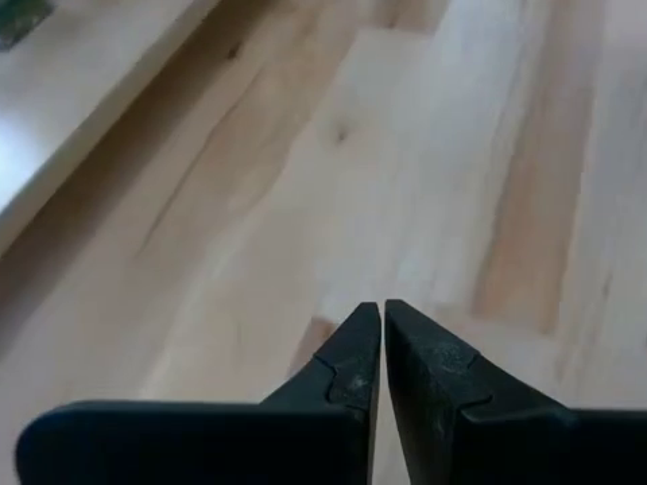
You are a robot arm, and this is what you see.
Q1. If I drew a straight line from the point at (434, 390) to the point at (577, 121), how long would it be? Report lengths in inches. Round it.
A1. 8 in or so.

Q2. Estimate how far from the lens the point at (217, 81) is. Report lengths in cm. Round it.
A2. About 26 cm.

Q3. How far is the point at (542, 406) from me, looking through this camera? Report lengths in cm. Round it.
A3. Roughly 6 cm.

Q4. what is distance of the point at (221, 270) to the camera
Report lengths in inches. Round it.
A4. I'd estimate 7 in.

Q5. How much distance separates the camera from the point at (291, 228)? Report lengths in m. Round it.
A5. It's 0.20 m away.

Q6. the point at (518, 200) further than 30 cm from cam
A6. No.

